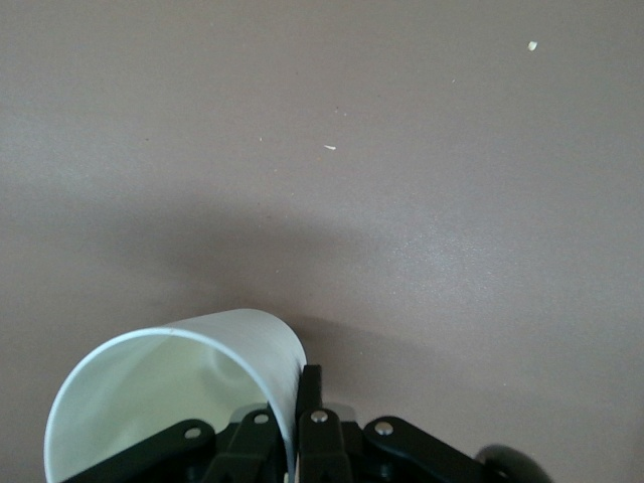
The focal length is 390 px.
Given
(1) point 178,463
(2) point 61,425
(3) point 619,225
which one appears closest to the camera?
(1) point 178,463

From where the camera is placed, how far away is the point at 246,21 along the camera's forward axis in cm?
21.7

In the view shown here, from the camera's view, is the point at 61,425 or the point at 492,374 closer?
the point at 61,425

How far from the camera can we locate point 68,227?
21.8 centimetres

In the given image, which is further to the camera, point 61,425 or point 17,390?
point 17,390

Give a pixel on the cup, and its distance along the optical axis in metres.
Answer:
(170, 392), 0.186 metres

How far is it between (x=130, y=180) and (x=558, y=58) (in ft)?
0.816

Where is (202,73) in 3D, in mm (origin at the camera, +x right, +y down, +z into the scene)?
(-68, -95, 218)

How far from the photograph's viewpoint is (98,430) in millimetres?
147

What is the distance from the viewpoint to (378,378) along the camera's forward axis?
214 mm

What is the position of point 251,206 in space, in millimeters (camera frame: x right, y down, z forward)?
(-41, -20, 216)

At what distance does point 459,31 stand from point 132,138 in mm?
193

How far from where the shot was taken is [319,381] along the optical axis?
0.146m

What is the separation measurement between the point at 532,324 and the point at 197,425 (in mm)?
182

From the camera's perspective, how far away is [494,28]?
21.5 centimetres

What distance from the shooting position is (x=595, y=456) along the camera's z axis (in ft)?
0.694

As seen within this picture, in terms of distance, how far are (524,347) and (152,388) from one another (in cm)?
19.2

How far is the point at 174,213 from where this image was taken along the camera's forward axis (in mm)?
217
